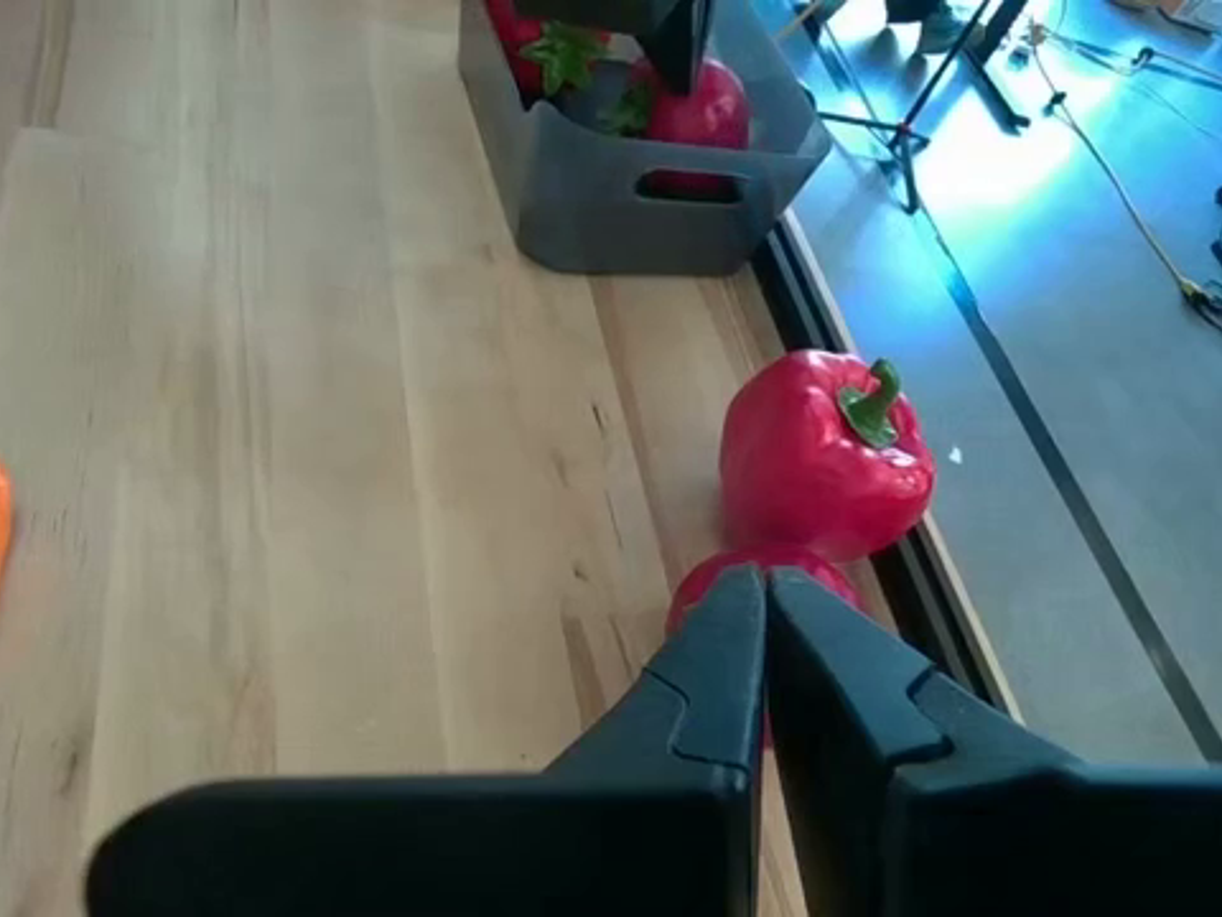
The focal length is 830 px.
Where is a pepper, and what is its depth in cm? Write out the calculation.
Position in the image: (826, 467)
Edges: (721, 441), (933, 471)
Apparent size = √((933 - 721)² + (471 - 441)²) = 214 px
Actual size ≈ 7.8 cm
Distance = focal length × actual size / apparent size = 830 × 7.8 / 214 = 30.3 cm
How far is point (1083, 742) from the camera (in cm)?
144.1
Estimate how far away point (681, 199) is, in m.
0.38
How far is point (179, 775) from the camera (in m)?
0.22
